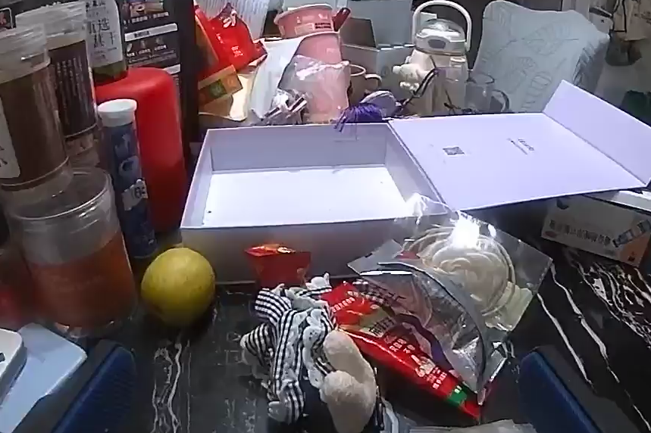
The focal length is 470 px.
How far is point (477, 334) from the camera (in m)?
0.277
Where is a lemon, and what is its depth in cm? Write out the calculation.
Location: (179, 281)
Endpoints: (153, 260), (204, 311)
Size in the image = sqrt((204 - 153)^2 + (311 - 260)^2) = 72 px
True size: about 5.3 cm
Distance = focal length * true size / size in the image = 470 * 5.3 / 72 = 34.6 cm
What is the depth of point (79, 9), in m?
0.295
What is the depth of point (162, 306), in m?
0.315
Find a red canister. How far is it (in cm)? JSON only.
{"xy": [154, 89], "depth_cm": 39.4}
